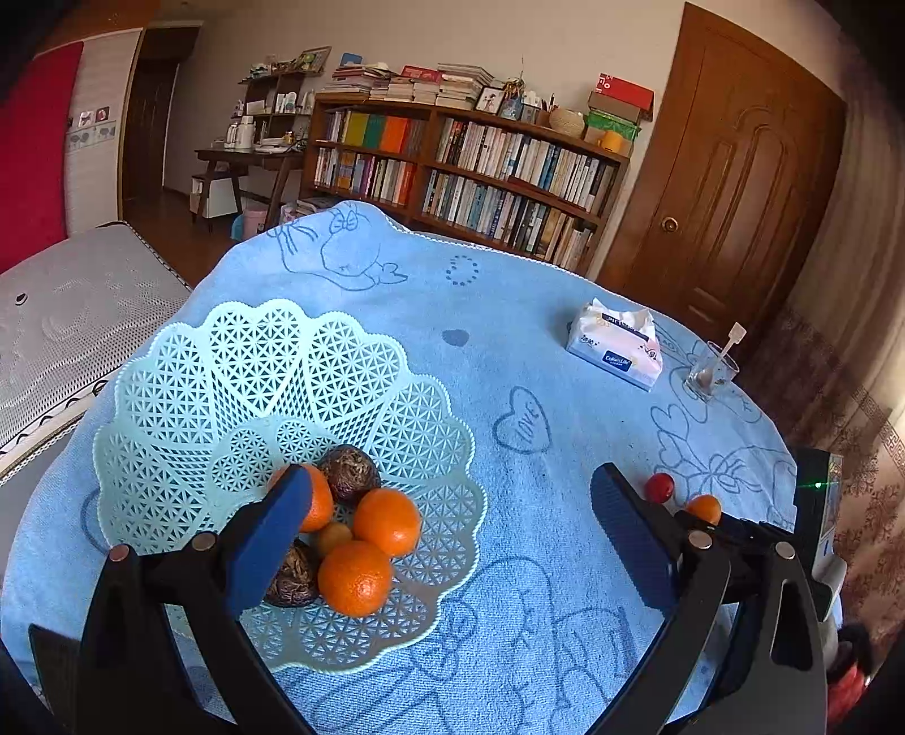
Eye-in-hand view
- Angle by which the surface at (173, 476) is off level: 50 deg
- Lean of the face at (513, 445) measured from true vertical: 90 deg
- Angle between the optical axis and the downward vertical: 52 deg
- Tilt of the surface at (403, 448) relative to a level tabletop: 38 deg
